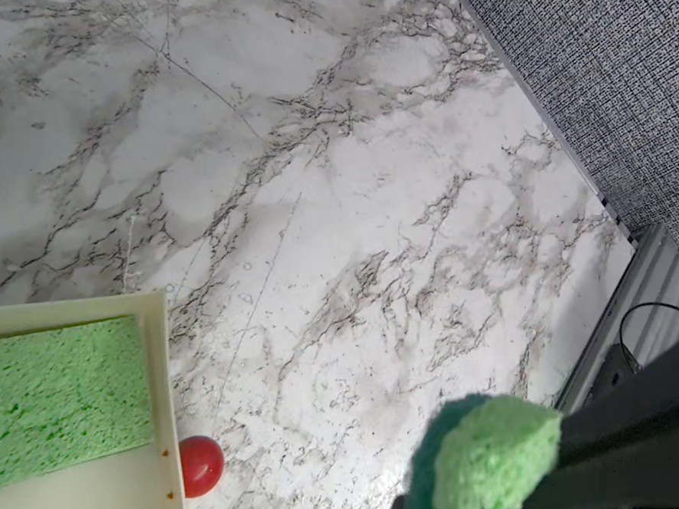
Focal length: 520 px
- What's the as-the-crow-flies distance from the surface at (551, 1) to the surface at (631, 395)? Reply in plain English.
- Going straight from the surface at (551, 1) to the surface at (631, 395) covers 0.614 m.
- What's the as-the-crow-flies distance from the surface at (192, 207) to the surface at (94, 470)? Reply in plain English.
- Going straight from the surface at (192, 207) to the surface at (94, 470) covers 0.160 m.
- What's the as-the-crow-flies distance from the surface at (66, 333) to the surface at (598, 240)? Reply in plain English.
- Going straight from the surface at (66, 333) to the surface at (598, 240) covers 0.528 m.
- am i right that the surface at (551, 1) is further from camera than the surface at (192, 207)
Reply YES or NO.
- YES.
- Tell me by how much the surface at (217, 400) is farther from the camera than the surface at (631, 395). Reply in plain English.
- From the viewpoint, the surface at (217, 400) is farther than the surface at (631, 395) by approximately 0.262 m.
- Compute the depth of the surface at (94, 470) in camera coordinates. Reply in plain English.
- The surface at (94, 470) sits 0.320 m from the camera.
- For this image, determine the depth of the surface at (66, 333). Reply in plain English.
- Judging by eye, the surface at (66, 333) is 0.312 m from the camera.
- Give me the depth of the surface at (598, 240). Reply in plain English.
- The distance from the camera to the surface at (598, 240) comes out to 0.573 m.
